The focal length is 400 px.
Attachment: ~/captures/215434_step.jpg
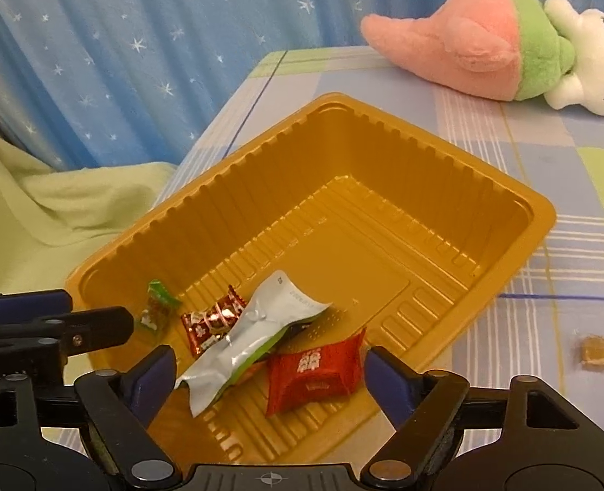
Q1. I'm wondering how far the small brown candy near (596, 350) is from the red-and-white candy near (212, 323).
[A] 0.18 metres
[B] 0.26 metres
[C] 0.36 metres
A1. B

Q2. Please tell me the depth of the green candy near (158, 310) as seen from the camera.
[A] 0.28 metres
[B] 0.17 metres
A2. A

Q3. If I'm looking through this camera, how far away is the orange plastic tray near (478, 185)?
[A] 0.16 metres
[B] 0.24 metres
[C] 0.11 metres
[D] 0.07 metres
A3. B

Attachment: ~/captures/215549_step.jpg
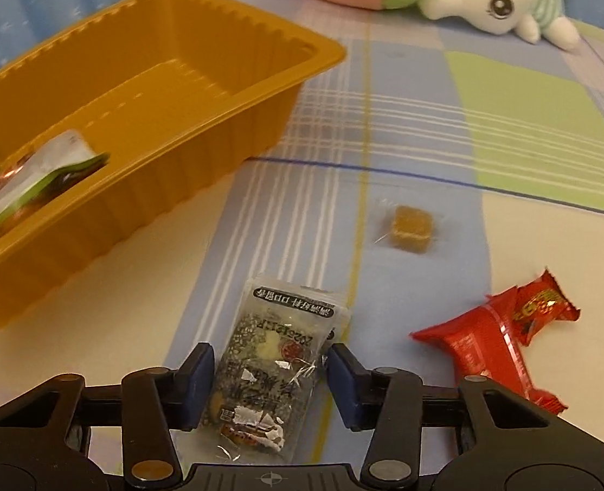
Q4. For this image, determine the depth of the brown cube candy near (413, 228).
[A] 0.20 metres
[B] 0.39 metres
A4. A

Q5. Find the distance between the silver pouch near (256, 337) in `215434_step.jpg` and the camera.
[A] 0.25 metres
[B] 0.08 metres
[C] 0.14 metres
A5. A

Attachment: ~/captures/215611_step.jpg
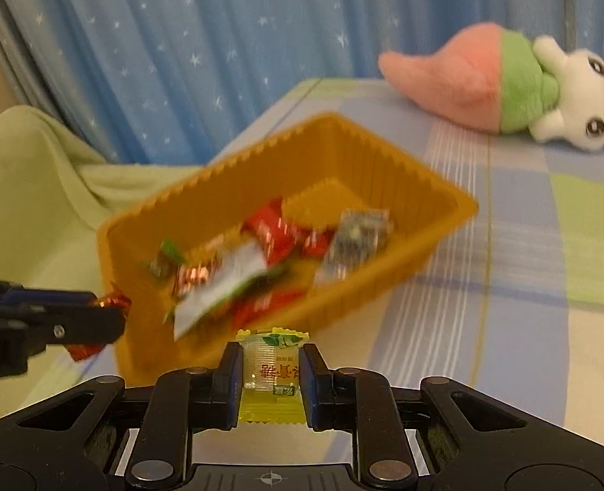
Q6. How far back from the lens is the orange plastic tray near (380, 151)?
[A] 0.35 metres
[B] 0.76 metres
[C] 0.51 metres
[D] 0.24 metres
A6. A

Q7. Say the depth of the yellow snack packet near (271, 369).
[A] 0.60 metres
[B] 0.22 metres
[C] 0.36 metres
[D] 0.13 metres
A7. D

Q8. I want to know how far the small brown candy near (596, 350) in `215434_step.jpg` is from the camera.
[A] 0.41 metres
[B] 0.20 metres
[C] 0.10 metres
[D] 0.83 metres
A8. B

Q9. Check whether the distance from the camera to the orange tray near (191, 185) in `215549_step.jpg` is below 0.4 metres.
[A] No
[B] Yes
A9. B

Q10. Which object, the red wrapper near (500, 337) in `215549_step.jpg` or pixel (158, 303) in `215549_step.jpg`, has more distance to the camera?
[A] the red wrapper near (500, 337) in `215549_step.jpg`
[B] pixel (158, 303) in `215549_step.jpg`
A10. B

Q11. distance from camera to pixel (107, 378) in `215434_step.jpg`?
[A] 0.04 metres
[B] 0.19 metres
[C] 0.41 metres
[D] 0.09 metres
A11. D

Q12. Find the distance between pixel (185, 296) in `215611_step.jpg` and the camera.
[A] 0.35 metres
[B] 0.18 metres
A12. A

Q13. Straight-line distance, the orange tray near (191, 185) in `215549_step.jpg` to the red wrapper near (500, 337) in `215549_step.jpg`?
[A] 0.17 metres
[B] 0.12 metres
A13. A

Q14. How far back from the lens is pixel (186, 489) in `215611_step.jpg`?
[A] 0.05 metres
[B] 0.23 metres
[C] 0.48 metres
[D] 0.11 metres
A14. A

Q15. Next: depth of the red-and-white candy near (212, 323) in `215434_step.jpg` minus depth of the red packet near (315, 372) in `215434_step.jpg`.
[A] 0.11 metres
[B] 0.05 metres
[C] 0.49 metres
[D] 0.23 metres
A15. B

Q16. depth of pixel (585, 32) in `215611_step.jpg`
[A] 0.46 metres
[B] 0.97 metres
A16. A

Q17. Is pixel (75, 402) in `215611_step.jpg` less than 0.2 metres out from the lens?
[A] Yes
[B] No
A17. A

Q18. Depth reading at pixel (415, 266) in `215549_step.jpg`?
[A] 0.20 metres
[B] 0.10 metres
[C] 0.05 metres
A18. A

